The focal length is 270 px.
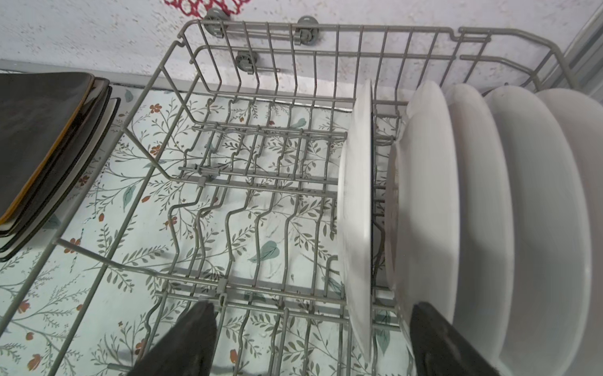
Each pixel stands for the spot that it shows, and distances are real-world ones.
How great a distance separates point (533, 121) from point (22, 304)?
0.45 m

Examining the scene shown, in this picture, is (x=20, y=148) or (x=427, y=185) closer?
(x=427, y=185)

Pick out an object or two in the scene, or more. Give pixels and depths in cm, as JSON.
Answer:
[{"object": "round white plates", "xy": [519, 221], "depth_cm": 11.9}, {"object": "dish rack", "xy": [307, 32], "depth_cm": 32.8}]

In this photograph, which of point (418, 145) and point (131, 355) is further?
point (131, 355)

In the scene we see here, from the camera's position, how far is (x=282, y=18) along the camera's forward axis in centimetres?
33.8

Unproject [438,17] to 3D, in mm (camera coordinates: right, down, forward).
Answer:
(160, -186, 289)

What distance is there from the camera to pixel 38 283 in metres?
0.30

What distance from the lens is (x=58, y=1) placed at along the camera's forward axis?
0.39 m

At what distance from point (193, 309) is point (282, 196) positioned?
225mm

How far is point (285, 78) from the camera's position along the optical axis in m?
0.39

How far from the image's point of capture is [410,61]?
1.097 feet

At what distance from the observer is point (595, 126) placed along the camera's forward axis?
0.12m

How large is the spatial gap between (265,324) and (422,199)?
0.19m

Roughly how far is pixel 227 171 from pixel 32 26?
43.8cm

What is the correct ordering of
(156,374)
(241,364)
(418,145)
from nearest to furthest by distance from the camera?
(156,374) < (418,145) < (241,364)

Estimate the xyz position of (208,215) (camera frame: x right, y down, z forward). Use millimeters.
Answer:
(-105, 28, 314)

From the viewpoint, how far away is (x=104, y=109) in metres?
0.36

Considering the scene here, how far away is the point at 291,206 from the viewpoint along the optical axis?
30.8 cm
